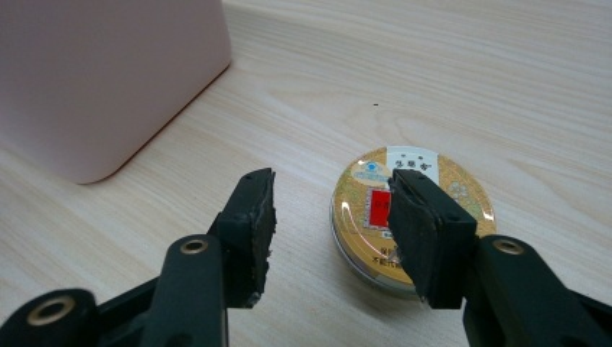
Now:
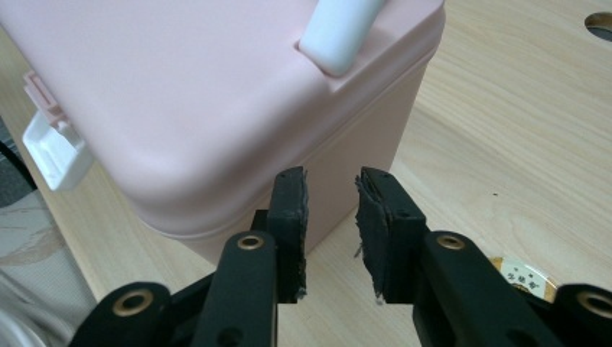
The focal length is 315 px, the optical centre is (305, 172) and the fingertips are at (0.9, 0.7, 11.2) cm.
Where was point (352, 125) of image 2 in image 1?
out of view
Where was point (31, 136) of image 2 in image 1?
out of view
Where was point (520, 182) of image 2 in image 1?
[399, 89]
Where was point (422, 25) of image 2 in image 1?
out of view
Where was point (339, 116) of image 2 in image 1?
out of view
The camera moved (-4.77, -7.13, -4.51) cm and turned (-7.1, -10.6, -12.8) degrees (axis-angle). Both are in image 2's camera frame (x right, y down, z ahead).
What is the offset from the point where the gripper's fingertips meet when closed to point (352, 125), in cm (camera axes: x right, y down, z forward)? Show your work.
Same point in image 1: out of view, so can't triangulate
Depth by eye ≈ 11.2 cm
Right of the camera = (x - centre x) · depth / focal length = (352 - 305) · 11.2 / 315 = 1.7 cm
Down from the camera = (y - centre y) · depth / focal length = (125 - 172) · 11.2 / 315 = -1.7 cm
Offset = (right, down, depth) - fingertips = (1.7, -1.7, 11.2) - (0.9, 0.7, 11.2) = (0.8, -2.4, 0.0) cm
Between the fingers? no
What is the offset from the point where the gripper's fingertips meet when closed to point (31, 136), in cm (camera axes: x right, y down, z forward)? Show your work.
Same point in image 1: out of view, so can't triangulate
Depth by eye ≈ 16.0 cm
Right of the camera ≈ -14.1 cm
Down from the camera ≈ -1.9 cm
Offset = (right, down, depth) - fingertips = (-14.1, -1.9, 16.0) - (0.9, 0.7, 11.2) = (-15.0, -2.6, 4.8) cm
Between the fingers? no
